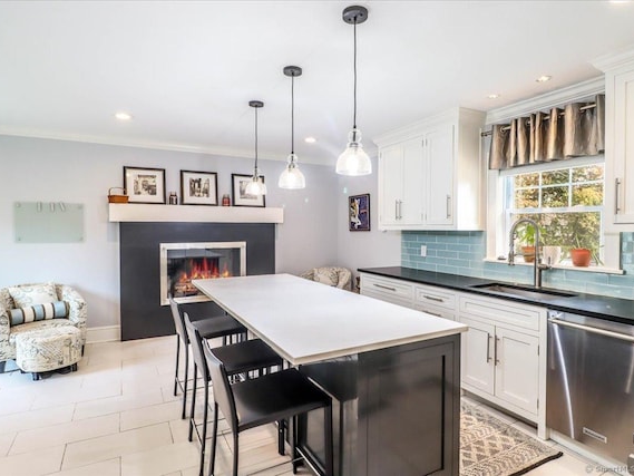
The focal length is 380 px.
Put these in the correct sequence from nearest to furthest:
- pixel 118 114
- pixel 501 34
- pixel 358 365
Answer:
pixel 358 365 < pixel 501 34 < pixel 118 114

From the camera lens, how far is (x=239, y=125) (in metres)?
3.95

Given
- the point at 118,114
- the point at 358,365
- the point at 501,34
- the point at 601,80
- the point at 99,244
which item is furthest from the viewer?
the point at 99,244

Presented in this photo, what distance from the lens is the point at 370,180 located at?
17.1 feet

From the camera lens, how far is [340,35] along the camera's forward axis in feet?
6.84

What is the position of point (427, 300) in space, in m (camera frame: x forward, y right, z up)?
(3.31, 0.96, -0.54)

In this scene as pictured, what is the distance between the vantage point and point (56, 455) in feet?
7.84

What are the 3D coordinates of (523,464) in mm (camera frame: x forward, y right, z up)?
(2200, 1199, -1314)

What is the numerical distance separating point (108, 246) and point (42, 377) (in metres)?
1.58

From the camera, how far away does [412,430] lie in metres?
1.77

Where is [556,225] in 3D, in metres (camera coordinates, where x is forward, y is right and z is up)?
(3.05, 1.94, 0.10)

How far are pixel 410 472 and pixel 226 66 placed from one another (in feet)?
8.31

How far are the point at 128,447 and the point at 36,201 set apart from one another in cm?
314

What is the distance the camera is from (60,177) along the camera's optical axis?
14.5ft

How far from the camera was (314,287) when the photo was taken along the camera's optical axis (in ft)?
10.0

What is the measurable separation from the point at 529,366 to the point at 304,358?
1.83 meters

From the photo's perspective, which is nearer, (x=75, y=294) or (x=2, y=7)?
(x=2, y=7)

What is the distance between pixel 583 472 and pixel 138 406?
301 centimetres

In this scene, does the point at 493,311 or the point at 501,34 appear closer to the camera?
the point at 501,34

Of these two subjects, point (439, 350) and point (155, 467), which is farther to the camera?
point (155, 467)

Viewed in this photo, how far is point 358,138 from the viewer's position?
6.93ft

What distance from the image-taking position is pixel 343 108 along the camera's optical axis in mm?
3365

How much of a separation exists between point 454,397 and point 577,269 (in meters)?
1.60
